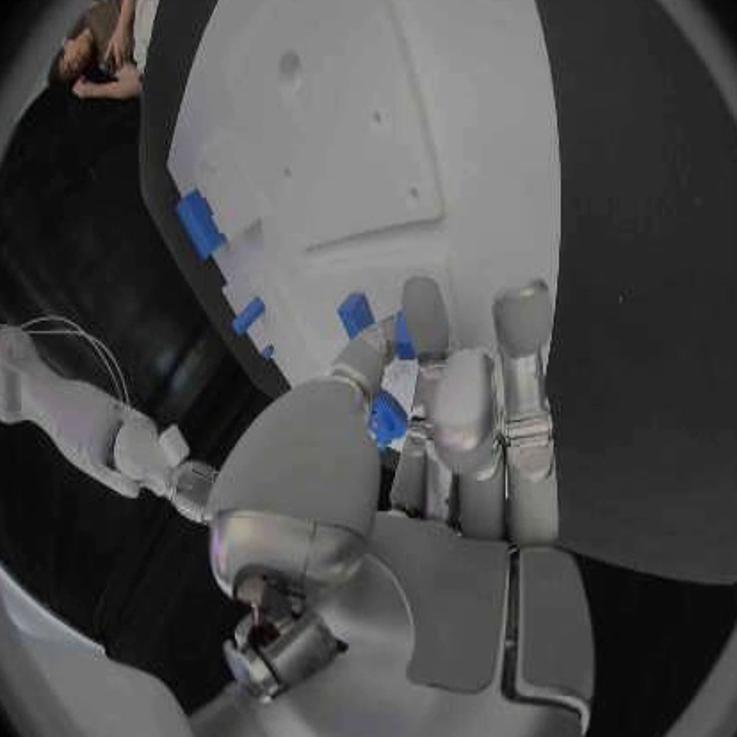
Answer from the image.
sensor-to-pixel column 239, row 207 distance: 167 millimetres
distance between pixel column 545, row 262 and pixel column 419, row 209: 62 millimetres
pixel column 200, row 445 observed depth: 980 millimetres
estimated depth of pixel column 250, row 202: 170 millimetres
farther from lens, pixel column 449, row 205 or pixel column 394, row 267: pixel column 394, row 267
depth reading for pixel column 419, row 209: 104 millimetres
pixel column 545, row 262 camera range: 88 millimetres
